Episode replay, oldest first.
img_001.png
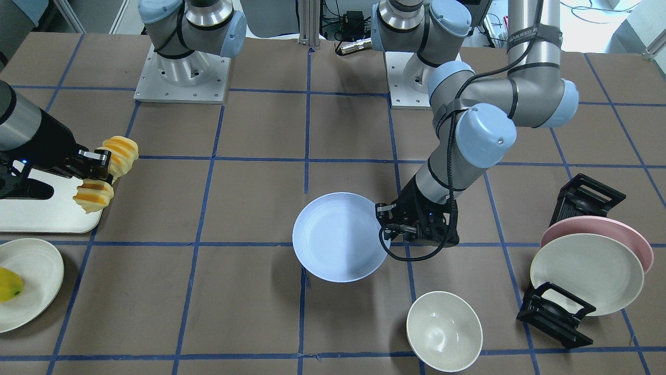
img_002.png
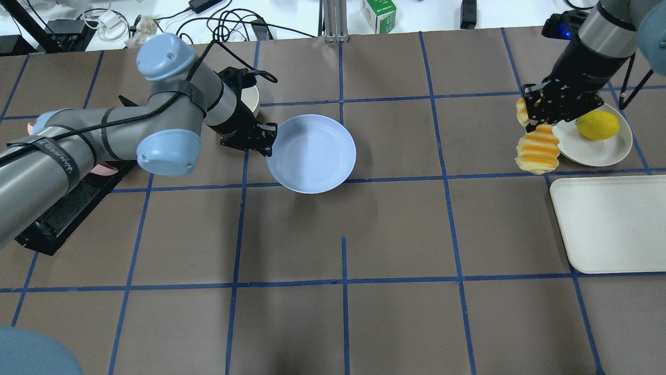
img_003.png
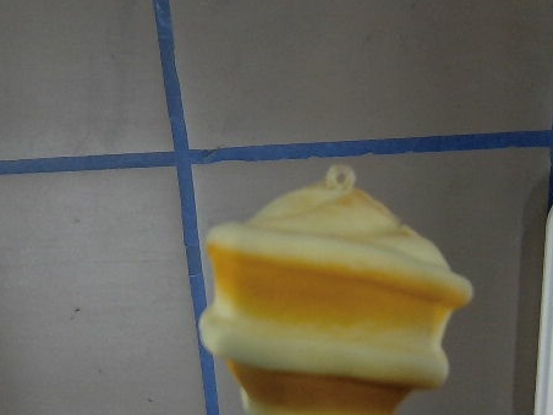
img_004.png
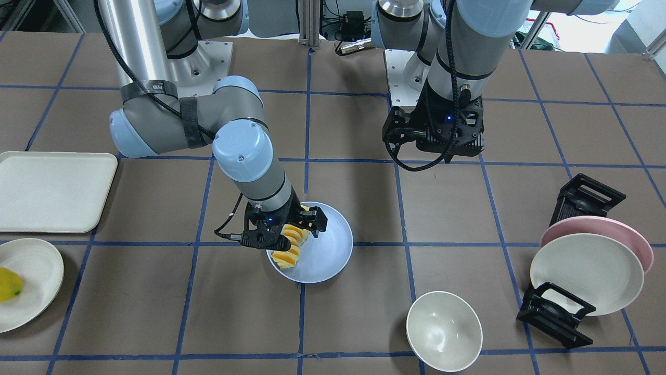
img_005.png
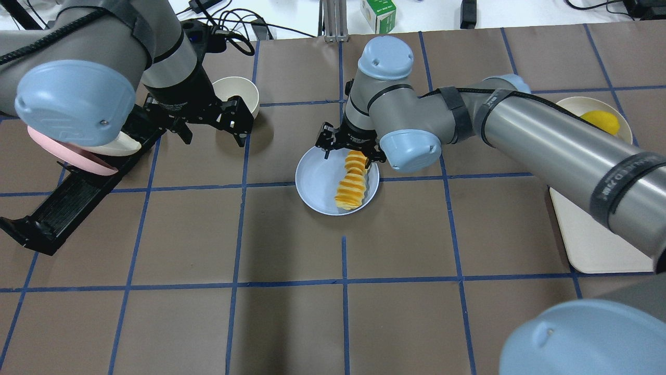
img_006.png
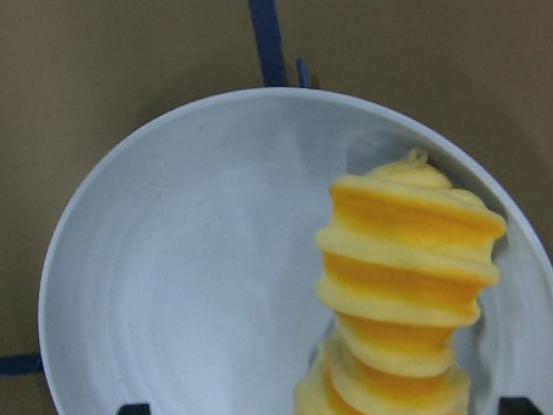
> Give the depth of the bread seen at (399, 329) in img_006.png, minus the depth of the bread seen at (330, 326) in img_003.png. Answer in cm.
7 centimeters
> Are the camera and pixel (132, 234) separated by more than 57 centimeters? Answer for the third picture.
No
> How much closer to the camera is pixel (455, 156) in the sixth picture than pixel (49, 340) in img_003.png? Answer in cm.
25 centimeters
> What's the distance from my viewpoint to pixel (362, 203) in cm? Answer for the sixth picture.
18 centimeters
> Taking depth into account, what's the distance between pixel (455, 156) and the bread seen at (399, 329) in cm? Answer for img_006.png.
6 centimeters
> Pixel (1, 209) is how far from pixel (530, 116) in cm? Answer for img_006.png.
22 centimeters
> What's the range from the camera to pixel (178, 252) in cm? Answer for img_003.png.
40 centimeters
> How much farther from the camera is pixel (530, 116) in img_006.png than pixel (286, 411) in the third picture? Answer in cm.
9 centimeters
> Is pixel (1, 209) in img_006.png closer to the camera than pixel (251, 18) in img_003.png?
Yes
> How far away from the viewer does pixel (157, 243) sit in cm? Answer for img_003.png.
40 centimeters
